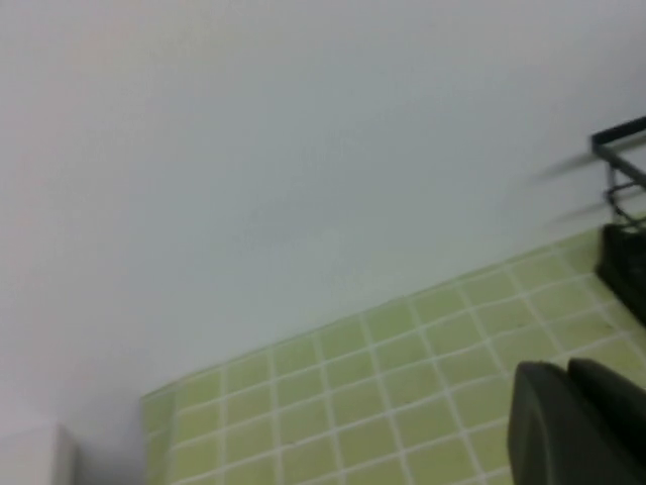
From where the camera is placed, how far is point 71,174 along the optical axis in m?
0.442

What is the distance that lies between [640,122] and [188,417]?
0.445 metres

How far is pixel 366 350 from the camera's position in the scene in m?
0.488

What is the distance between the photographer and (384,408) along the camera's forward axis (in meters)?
0.441

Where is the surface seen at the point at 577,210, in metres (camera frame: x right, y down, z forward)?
(0.240, -0.042, 0.573)

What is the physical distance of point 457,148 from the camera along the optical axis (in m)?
0.505

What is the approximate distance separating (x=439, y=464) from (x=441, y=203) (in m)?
0.228

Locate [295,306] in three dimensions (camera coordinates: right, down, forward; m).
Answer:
(-0.022, 0.047, 0.563)

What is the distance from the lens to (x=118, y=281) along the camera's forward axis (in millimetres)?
504

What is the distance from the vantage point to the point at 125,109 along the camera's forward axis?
423 millimetres

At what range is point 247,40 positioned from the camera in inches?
16.36

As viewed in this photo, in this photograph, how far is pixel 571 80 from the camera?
0.490 m

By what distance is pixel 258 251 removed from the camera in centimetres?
52.0

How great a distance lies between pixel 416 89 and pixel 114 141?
0.225 metres

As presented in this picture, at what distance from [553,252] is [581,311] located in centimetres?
7.5

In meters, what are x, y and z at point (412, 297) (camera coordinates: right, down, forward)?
(0.079, 0.036, 0.522)

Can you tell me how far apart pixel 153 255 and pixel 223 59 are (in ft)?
0.556

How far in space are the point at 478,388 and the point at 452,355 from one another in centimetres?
3.6
